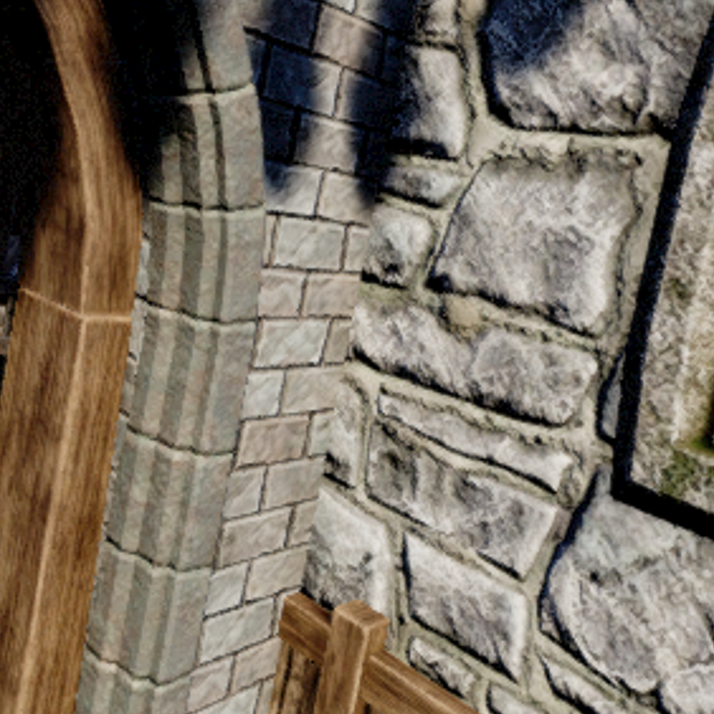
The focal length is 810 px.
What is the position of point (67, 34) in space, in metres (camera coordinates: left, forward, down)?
(0.78, 2.08, -0.87)

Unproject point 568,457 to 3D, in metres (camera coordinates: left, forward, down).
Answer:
(-0.67, 2.64, 0.30)

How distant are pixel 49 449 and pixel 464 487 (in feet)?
4.49

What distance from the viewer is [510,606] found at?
2.80 meters

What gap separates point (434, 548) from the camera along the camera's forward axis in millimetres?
2992

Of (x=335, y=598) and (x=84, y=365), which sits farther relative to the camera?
(x=335, y=598)

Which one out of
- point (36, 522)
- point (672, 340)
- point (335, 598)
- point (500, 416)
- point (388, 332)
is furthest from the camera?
point (335, 598)

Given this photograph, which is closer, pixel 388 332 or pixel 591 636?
pixel 591 636

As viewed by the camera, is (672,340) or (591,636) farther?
(591,636)

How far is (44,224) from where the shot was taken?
2462 millimetres

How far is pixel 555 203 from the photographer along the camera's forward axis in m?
2.61

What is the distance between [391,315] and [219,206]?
0.99m

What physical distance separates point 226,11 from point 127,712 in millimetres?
2079

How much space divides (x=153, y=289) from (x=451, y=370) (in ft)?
3.58

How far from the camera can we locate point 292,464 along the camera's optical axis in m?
3.18

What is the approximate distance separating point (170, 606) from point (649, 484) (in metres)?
1.46

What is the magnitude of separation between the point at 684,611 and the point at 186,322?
1.66 m

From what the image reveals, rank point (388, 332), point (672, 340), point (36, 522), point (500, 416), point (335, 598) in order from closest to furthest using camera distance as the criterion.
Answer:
1. point (672, 340)
2. point (36, 522)
3. point (500, 416)
4. point (388, 332)
5. point (335, 598)

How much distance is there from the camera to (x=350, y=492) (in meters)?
3.24

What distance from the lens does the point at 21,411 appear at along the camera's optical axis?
262cm

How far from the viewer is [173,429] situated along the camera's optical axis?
245cm

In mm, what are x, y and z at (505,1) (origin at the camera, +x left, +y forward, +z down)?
(-520, 2693, -1254)

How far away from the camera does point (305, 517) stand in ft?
10.9
